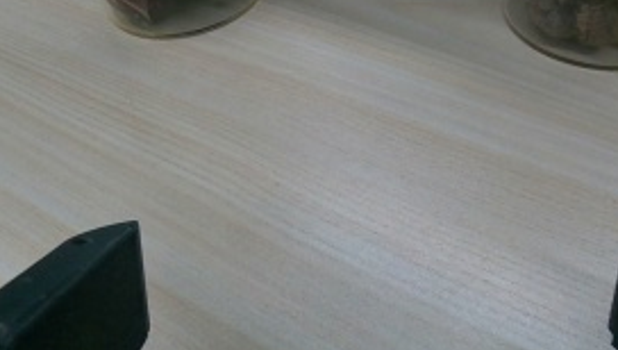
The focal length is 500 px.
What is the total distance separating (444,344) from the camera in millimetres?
107

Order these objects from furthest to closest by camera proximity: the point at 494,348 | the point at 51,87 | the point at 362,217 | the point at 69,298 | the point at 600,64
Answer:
the point at 51,87 > the point at 600,64 > the point at 362,217 > the point at 494,348 > the point at 69,298

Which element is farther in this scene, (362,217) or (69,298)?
(362,217)

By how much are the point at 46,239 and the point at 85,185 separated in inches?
0.78

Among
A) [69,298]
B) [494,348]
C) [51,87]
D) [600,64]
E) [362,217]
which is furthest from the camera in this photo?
[51,87]

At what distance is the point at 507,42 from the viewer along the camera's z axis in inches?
6.85

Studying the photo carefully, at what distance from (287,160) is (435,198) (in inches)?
1.75

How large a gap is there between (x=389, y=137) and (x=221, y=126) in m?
0.05

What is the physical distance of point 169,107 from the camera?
168mm

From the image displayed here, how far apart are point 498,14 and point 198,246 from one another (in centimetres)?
13.8

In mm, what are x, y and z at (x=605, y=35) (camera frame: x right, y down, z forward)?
(93, -44, 153)

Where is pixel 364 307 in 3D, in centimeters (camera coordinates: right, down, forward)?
(1.3, 3.2, 11.5)

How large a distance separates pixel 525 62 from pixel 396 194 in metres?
0.07

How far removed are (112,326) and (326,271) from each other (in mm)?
60

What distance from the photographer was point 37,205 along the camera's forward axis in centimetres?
14.6

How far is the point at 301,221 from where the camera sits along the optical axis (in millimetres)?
133

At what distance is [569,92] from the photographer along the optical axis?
0.509 feet

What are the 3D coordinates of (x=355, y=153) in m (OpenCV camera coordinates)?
(0.014, -0.006, 0.147)

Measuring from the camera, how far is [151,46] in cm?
19.1

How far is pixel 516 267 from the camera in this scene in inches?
4.64

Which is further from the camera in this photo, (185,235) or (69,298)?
(185,235)

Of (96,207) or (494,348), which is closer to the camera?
(494,348)

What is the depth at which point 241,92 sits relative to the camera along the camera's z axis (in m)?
0.17
